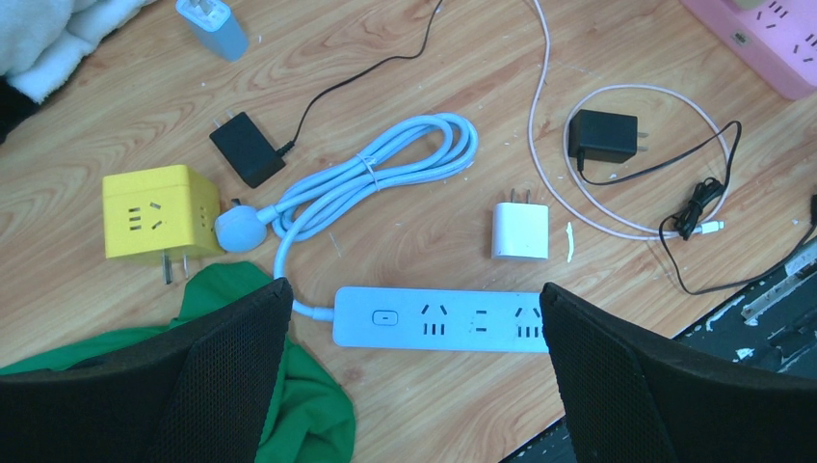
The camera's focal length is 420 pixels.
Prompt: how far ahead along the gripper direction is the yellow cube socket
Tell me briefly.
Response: Approximately 11.4 centimeters.

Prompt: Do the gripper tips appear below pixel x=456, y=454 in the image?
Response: No.

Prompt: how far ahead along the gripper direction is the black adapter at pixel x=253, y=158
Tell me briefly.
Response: Approximately 17.1 centimeters.

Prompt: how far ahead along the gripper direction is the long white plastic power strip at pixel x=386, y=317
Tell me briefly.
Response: Approximately 6.8 centimeters.

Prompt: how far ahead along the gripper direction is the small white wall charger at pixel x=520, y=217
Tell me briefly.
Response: Approximately 13.8 centimeters.

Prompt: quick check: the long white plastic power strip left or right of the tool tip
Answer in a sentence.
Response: It's left for the long white plastic power strip.

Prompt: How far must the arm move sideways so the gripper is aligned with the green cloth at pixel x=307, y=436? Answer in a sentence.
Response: It comes to 7.6 centimeters left.

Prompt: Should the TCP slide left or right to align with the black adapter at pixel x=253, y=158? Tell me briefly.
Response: From what I can see, left.

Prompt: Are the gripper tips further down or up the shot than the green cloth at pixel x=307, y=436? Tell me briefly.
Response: In the shot, the gripper tips appear further up.

